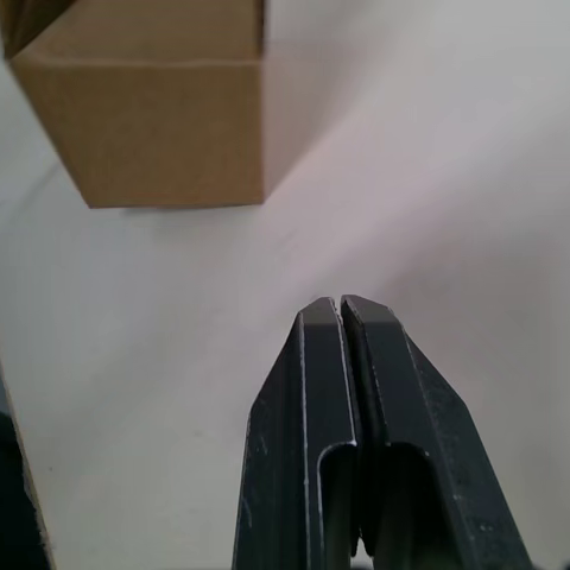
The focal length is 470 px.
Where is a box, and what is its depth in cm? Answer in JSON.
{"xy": [140, 88], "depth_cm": 12.7}
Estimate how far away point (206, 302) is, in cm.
16.5
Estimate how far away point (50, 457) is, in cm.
15.9
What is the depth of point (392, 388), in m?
0.06
